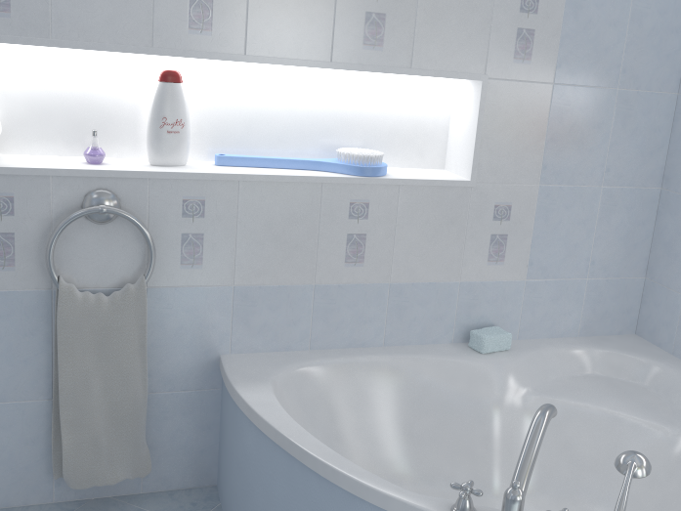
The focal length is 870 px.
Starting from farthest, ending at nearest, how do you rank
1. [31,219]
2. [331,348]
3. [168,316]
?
[331,348] → [168,316] → [31,219]

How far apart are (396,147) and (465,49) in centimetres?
40

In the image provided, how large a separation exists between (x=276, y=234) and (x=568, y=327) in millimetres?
1143

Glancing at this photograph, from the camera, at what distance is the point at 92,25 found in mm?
2309

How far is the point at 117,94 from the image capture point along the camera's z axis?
2.56 m

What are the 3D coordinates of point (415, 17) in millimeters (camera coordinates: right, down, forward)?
(225, -710, 2577)

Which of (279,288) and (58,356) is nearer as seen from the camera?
(58,356)

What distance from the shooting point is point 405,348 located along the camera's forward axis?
284cm

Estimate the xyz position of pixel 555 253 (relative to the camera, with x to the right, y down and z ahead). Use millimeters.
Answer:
(743, -7, 2959)

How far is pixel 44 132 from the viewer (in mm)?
2525

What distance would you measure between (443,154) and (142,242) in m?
1.06

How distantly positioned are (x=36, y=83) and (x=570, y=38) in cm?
162

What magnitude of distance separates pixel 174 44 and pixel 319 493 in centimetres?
125

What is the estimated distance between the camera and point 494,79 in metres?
2.71

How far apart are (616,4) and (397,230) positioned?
103 centimetres

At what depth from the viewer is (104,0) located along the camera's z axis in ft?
7.55

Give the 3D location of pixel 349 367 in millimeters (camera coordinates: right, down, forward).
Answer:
(28, 354, 2727)

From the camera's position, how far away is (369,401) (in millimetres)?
2735

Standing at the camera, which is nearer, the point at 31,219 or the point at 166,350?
the point at 31,219

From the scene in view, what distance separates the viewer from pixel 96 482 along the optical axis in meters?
2.54

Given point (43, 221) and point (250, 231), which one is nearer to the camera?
point (43, 221)

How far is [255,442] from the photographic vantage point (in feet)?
7.68

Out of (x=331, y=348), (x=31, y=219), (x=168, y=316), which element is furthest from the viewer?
(x=331, y=348)
